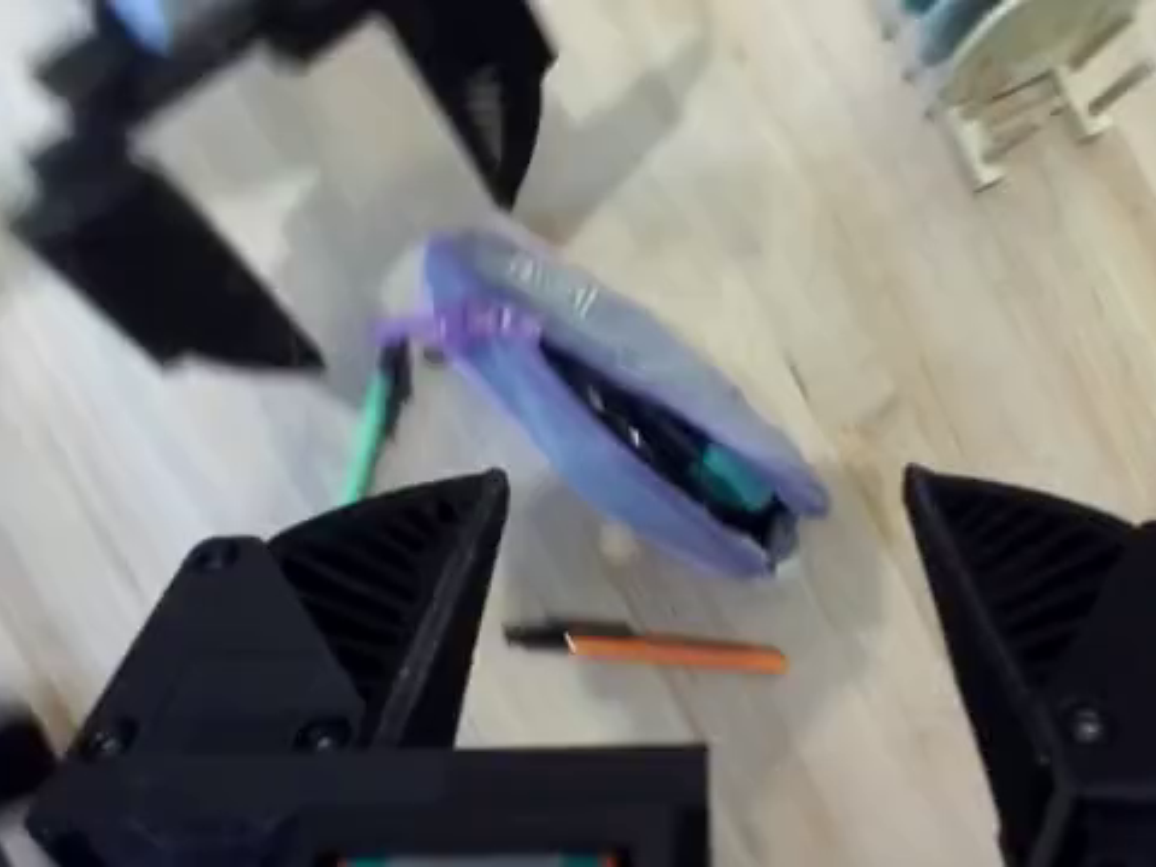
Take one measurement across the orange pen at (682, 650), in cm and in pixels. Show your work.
Actual span ≈ 14.4 cm
Edge pixels: (507, 629), (786, 664)
Span in pixels = √((786 − 507)² + (664 − 629)²) = 281 px
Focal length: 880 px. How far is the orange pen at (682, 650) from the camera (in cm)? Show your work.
Distance from the camera = focal length × actual span / span in pixels = 880 × 14.4 / 281 = 45.1 cm
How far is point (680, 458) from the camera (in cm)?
42.2
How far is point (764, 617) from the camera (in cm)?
46.2
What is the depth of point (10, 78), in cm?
42.9
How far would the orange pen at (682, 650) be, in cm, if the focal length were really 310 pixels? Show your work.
Distance from the camera = focal length × actual span / span in pixels = 310 × 14.4 / 281 = 15.9 cm
